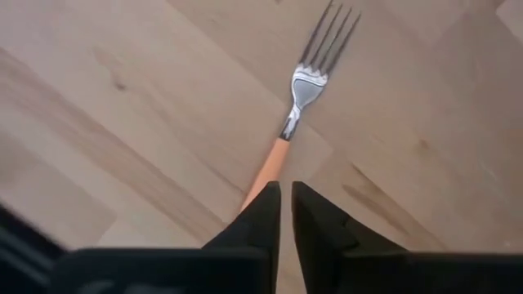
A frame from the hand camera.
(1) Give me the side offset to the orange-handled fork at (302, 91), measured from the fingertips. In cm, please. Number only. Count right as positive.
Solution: 1.8
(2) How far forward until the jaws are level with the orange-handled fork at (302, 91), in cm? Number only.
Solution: 8.8
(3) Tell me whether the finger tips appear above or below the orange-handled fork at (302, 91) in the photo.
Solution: below
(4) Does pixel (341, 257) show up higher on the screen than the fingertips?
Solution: no
